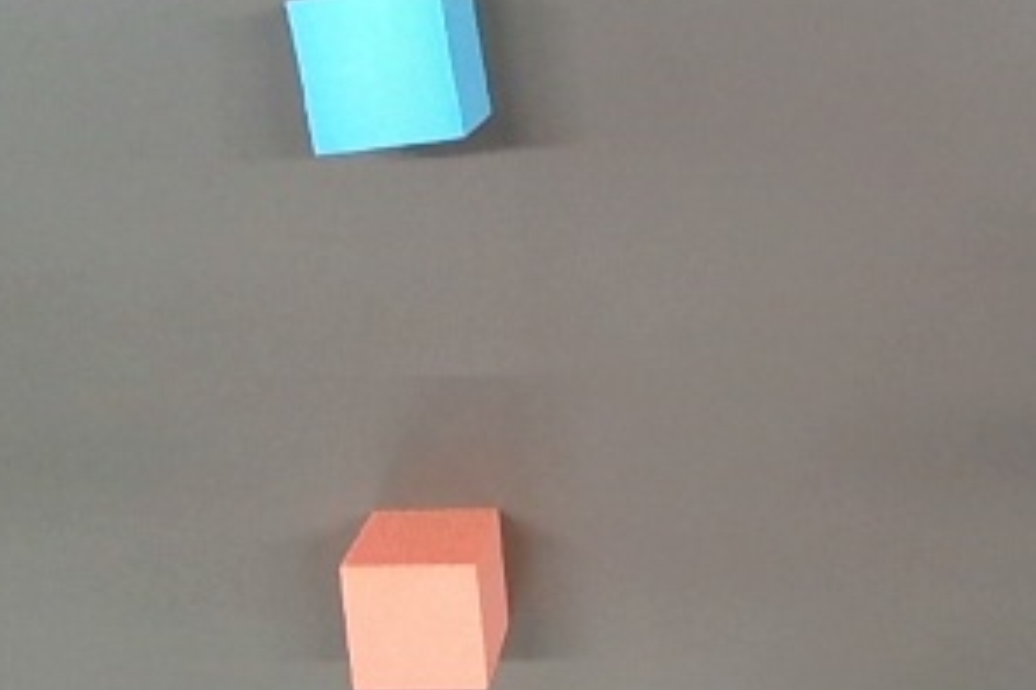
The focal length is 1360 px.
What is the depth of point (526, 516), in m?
0.641
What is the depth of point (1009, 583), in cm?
65.2
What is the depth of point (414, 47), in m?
0.516
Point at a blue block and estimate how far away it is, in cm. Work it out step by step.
Pixel: (386, 50)
Edge pixels: (302, 76), (479, 55)
Span in pixels = √((479 - 302)² + (76 - 55)²) = 178 px
Actual span ≈ 6.9 cm
Depth = focal length × actual span / span in pixels = 1360 × 6.9 / 178 = 52.7 cm
